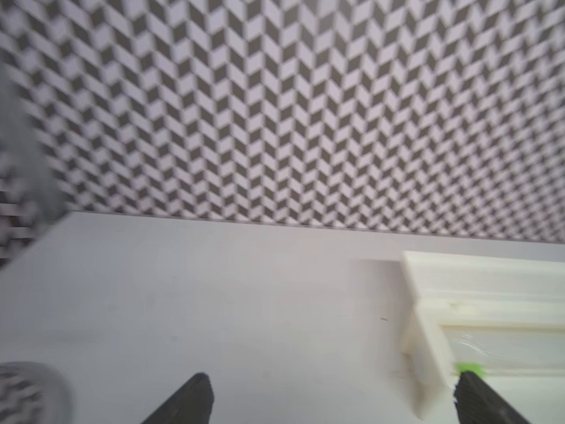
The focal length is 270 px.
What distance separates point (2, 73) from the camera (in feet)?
1.440

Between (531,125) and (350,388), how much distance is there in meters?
0.560

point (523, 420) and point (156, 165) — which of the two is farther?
point (156, 165)

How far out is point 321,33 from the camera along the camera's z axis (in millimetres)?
407

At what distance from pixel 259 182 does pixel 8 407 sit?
1.321ft

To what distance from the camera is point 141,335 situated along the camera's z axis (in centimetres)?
32.8

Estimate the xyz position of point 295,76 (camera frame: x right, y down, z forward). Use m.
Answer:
(0.025, -0.206, 0.437)

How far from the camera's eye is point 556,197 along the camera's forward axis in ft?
1.797

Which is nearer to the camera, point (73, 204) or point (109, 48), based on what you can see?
point (109, 48)

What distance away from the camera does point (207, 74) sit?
1.430 ft

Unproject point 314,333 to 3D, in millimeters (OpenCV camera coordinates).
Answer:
(43, 147, 338)

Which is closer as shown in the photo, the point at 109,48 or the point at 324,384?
the point at 324,384

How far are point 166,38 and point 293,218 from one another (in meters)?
0.353

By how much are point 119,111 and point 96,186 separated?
149 mm

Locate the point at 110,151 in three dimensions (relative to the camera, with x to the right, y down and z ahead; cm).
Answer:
(-29.7, -9.7, 49.7)

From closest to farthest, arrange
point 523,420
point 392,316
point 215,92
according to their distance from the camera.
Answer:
point 523,420
point 392,316
point 215,92

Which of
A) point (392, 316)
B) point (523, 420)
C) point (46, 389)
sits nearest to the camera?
point (523, 420)

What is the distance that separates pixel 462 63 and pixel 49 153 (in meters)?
0.716

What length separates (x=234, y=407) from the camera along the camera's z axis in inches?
10.58

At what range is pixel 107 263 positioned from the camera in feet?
1.393

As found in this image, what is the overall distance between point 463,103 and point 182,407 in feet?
1.880

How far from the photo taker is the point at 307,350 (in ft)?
1.048

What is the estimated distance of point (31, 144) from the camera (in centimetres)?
48.8
